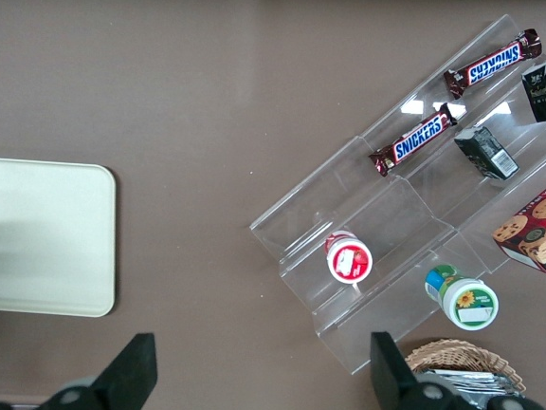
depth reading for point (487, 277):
57.5 cm
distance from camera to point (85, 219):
62.5 cm
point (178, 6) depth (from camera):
57.8 cm
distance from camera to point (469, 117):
55.7 cm
